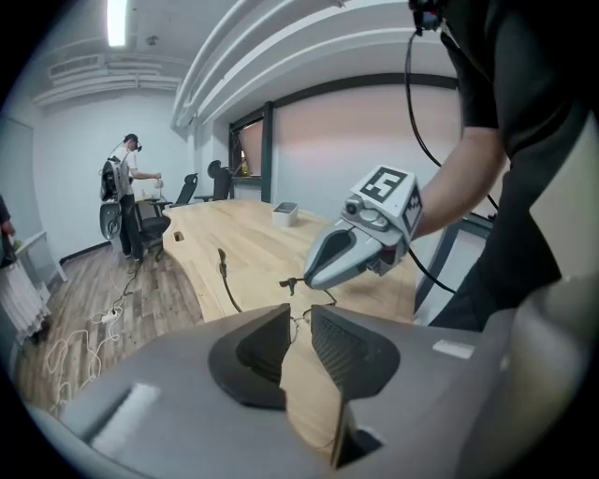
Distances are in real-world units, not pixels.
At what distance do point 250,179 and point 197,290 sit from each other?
1.750m

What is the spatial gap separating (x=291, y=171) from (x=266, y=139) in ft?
1.548

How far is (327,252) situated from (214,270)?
0.269m

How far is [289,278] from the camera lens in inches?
11.71

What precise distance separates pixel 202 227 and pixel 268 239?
320mm

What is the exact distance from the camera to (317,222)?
2.374ft

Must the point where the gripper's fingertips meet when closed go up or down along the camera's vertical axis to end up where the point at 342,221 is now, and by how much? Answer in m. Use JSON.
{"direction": "up", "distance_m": 0.079}

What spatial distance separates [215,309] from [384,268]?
0.295 meters

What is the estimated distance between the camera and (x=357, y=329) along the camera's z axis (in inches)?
2.47

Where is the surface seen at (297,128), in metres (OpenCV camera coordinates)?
(-0.005, -1.042, 1.154)

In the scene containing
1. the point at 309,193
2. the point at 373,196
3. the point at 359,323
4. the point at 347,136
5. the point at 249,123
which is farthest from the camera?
the point at 249,123

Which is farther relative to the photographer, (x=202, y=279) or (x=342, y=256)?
(x=202, y=279)

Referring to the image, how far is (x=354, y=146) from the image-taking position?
907 mm

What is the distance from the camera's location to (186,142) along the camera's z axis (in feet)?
6.462

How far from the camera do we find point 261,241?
0.465m

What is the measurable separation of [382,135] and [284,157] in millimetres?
937

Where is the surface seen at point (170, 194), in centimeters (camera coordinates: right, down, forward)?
(-239.5, -81.1, 206.1)

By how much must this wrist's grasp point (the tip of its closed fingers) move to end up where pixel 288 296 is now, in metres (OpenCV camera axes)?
(-0.025, 0.062, 0.151)

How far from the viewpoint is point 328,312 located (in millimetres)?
89

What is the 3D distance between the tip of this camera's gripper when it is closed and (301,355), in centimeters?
12.1

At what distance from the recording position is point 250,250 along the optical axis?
0.407m

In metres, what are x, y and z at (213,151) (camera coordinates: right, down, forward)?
(-1.223, -1.257, 1.687)

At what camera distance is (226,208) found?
0.894m

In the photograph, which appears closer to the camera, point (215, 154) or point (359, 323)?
point (359, 323)

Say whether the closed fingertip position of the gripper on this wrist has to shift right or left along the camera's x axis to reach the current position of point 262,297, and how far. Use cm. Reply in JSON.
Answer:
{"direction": "left", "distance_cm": 7.5}

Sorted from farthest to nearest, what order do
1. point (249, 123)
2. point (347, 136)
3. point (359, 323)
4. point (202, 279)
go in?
point (249, 123) > point (347, 136) > point (202, 279) > point (359, 323)
